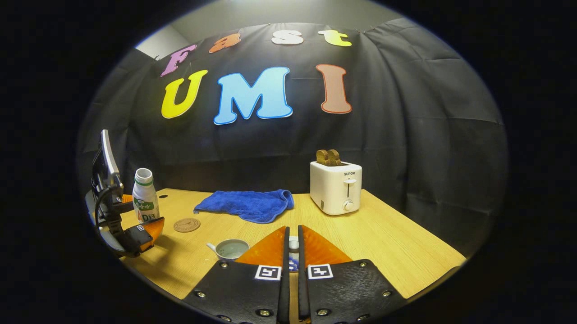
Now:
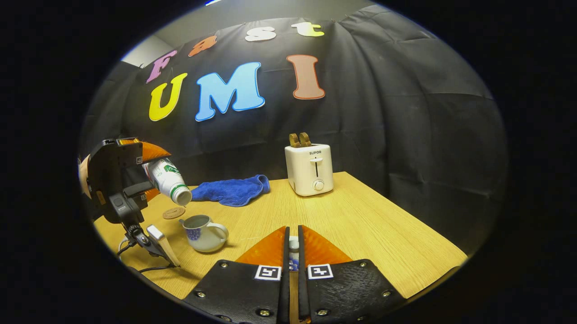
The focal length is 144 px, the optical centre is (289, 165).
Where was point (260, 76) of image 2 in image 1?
[288, 83]
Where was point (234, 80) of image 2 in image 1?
[260, 84]
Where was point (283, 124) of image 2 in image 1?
[308, 137]
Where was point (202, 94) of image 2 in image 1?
[223, 95]
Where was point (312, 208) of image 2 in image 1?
[342, 228]
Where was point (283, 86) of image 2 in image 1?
[311, 96]
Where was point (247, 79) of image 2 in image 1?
[274, 85]
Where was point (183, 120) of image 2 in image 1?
[199, 121]
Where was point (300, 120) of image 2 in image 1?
[325, 134]
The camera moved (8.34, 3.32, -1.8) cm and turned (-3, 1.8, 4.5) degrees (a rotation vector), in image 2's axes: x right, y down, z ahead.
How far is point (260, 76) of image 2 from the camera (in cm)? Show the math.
Same point in image 1: (288, 83)
Lens distortion: too large to triangulate
Depth ≈ 56.5 cm
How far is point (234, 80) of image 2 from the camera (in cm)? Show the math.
Same point in image 1: (260, 84)
Lens distortion: too large to triangulate
Depth ≈ 55.7 cm
